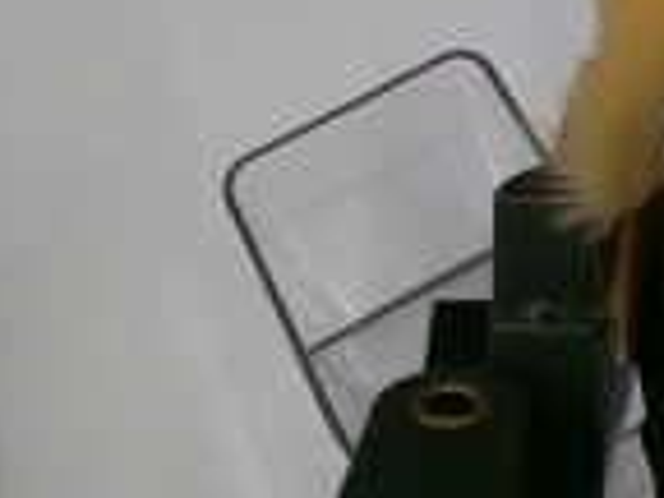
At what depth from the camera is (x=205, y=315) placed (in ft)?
1.050

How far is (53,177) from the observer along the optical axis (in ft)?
1.158

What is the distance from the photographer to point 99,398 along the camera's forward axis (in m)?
0.318

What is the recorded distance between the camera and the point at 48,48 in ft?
1.229

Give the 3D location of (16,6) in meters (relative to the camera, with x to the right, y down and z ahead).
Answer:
(-0.113, -0.089, 0.385)

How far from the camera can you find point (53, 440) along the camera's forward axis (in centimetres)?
31.7

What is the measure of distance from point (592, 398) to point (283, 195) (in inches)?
6.04

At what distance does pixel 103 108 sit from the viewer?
1.179 feet

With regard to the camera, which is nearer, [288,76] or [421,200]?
[421,200]

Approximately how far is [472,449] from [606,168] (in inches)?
1.28

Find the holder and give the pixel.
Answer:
(338, 191)

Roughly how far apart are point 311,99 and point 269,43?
0.028 meters

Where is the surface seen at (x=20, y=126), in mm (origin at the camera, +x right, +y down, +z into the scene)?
(-104, -43, 364)

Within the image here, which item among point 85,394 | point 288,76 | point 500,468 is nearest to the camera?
point 500,468

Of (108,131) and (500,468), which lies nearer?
(500,468)

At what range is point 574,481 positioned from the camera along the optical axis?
77 millimetres

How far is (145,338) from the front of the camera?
322 millimetres

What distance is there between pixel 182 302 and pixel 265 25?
4.04 inches
